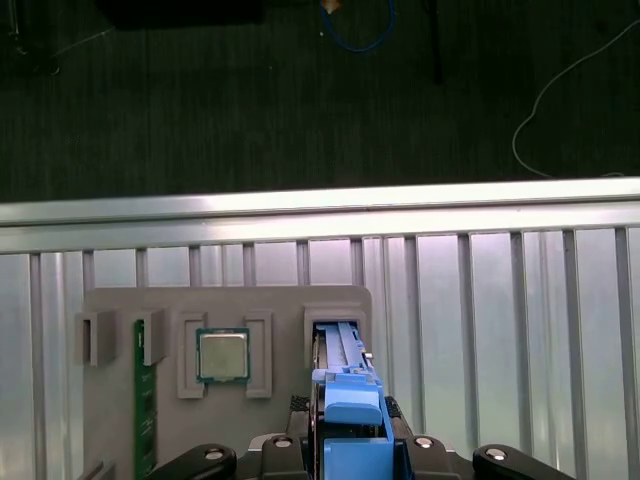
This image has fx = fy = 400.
A gripper closing on the processor needs an opening of about 4 cm.
The distance from the camera to the bracket is 13 cm.
Seen from the camera, the memory stick lies at a depth of 26 cm.
The processor sits 27 cm from the camera.
